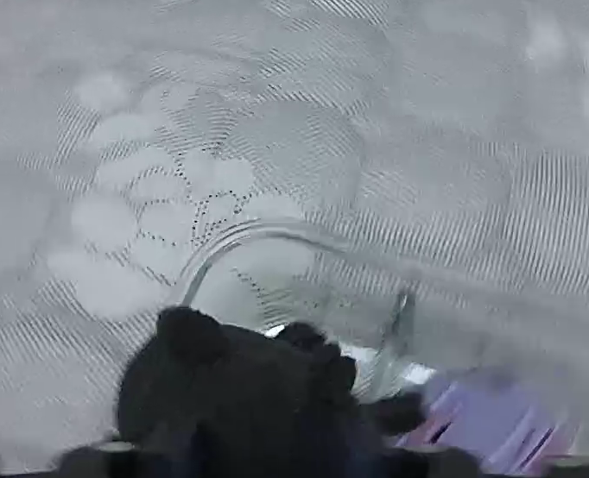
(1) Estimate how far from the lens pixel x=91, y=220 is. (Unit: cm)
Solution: 31.1 centimeters
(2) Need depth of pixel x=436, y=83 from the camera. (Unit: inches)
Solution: 13.3 inches
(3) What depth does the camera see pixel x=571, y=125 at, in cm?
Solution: 32.2 centimeters
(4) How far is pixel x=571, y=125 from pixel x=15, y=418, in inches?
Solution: 12.5 inches
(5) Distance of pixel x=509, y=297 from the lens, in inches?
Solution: 11.1 inches
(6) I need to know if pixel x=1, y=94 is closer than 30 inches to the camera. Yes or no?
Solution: Yes
